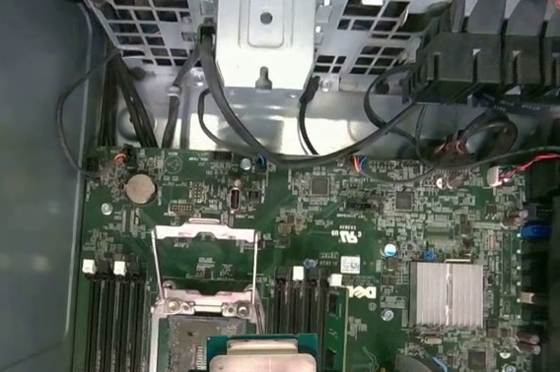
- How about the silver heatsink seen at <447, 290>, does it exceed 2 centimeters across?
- yes
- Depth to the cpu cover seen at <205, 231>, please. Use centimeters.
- Close to 25.5 centimeters.
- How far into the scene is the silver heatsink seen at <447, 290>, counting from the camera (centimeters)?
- Estimated at 25.2 centimeters.
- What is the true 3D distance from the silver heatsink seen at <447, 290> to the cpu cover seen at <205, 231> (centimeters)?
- roughly 16.1 centimeters
